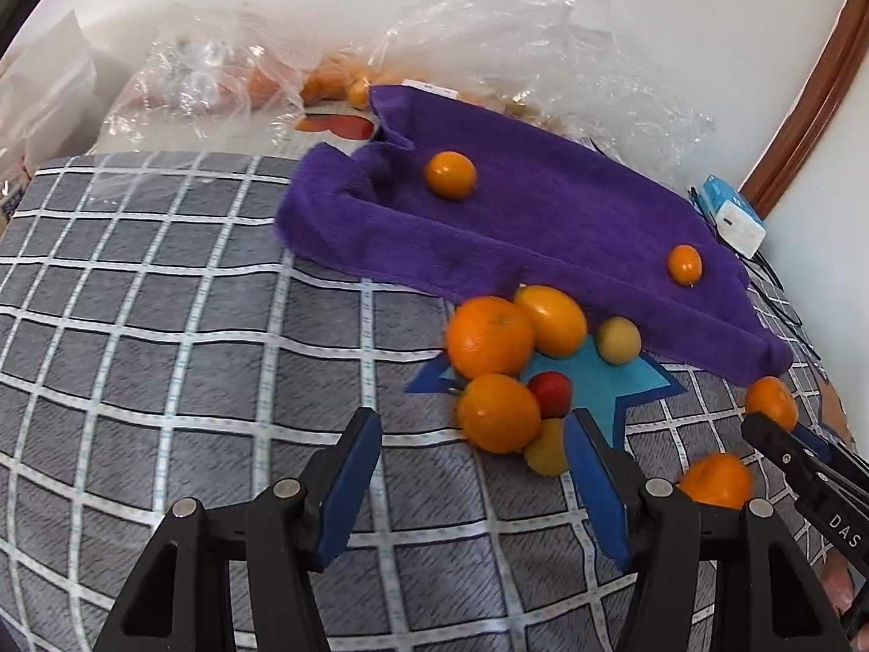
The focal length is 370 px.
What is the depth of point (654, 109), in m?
0.362
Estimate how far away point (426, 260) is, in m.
0.174
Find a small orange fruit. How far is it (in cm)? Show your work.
Location: (487, 335)
Endpoints: (446, 340), (533, 332)
Size in the image = √((533 − 446)² + (340 − 332)²) = 87 px
Real size ≈ 3.8 cm
Depth = focal length × real size / size in the image = 370 × 3.8 / 87 = 16.2 cm
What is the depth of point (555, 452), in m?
0.138
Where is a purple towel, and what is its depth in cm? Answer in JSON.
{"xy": [558, 215], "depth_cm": 27.9}
